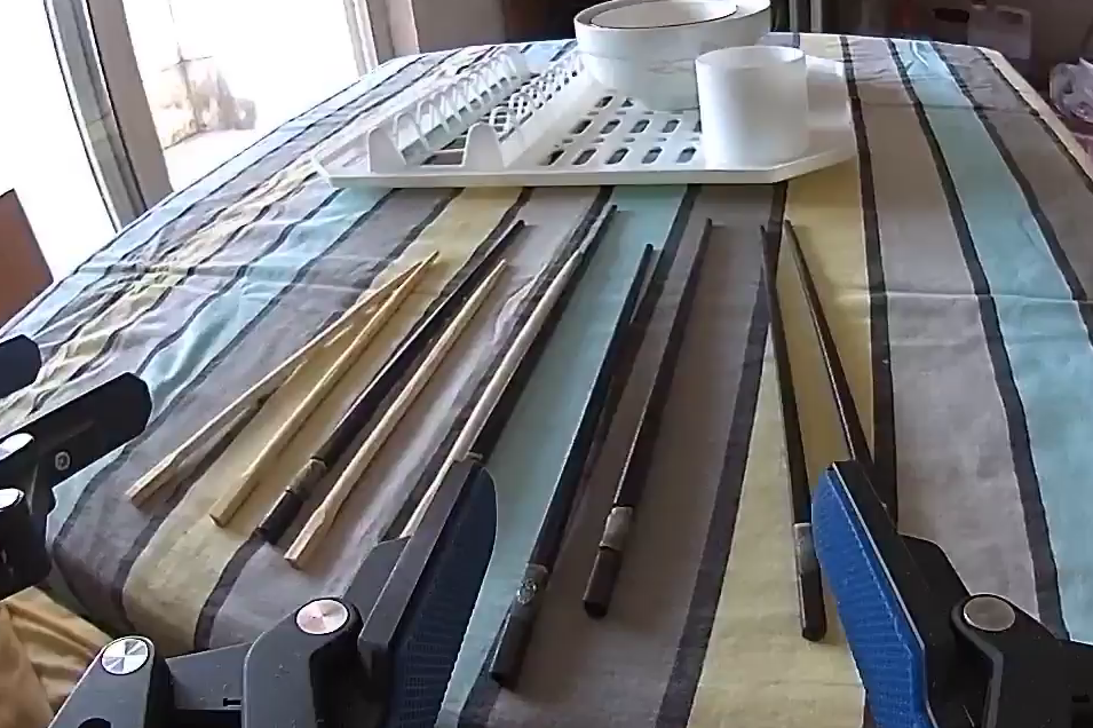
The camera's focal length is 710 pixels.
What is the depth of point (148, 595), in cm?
18.6
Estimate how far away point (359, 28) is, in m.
1.348
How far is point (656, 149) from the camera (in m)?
0.460
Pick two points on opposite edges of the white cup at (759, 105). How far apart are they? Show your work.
Physical size: about 6.5 cm
Opposite edges: (699, 110), (807, 102)
Apparent size = sqrt((807 - 699)^2 + (110 - 102)^2) = 108 px
